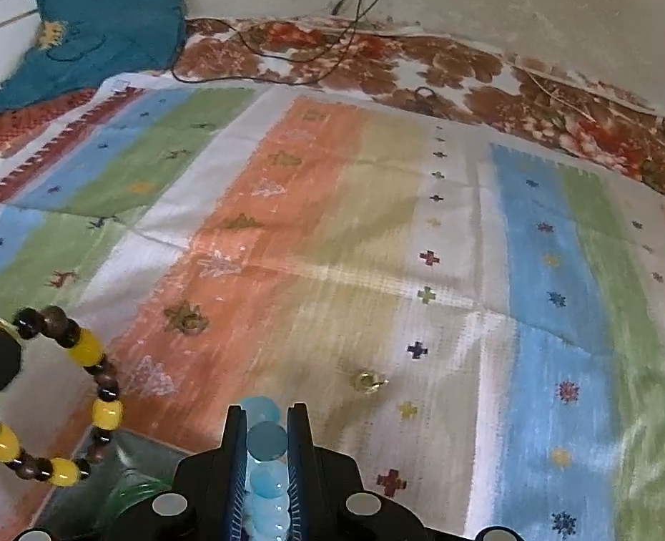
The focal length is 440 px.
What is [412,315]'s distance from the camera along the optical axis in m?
0.368

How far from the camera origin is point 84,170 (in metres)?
0.508

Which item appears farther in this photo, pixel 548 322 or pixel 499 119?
pixel 499 119

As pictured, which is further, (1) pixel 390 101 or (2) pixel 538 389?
(1) pixel 390 101

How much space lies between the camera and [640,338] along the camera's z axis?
38.0 cm

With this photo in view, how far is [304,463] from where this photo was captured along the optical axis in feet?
0.293

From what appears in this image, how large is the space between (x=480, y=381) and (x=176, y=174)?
40.5 cm

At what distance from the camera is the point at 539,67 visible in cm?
81.3

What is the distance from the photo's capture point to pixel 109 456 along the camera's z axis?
21.6cm

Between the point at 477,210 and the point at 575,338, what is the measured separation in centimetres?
19.3

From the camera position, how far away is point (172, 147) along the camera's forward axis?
1.801 ft

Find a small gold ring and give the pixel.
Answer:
[368, 380]

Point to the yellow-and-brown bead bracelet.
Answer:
(61, 400)

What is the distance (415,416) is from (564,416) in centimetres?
13.1

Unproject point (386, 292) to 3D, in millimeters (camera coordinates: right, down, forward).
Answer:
(48, 19, 385)

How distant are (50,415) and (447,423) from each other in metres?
0.289

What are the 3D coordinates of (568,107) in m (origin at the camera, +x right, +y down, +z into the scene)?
(0.478, -0.331, 0.747)

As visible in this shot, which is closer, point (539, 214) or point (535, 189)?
point (539, 214)

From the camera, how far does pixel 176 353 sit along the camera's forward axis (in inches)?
12.66
